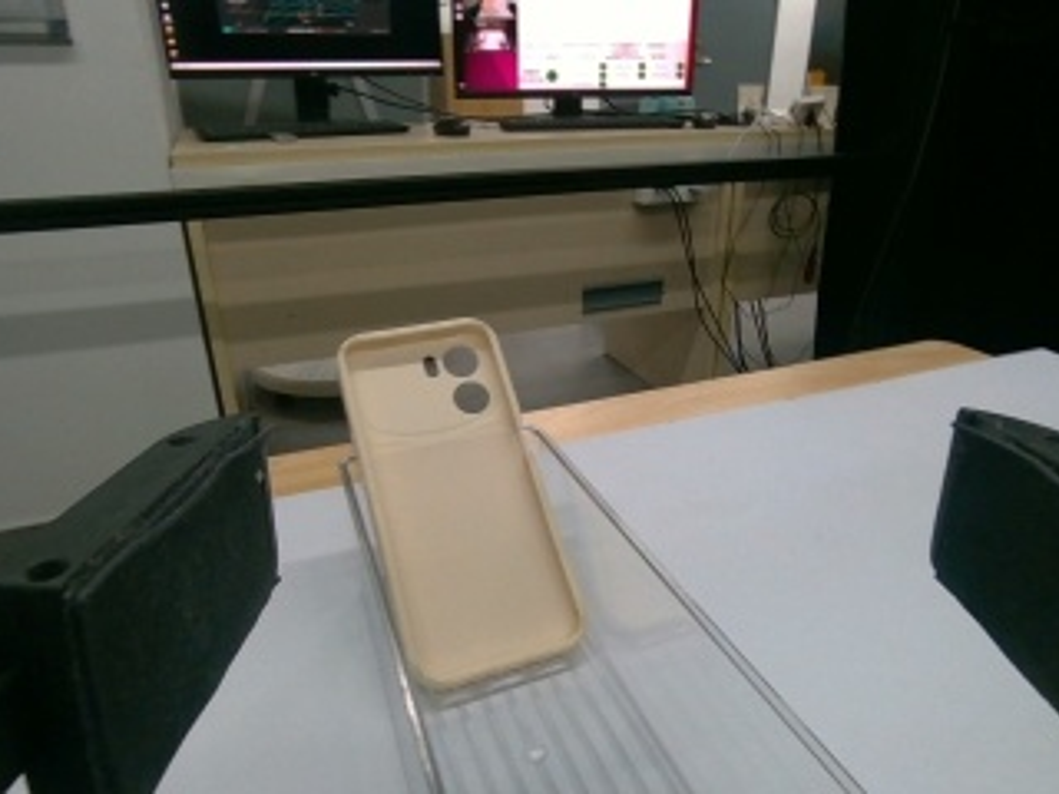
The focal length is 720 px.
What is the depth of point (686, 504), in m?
0.43
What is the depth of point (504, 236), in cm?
155.2
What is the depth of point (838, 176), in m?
1.42
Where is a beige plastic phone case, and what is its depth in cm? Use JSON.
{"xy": [484, 607], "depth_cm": 31.3}
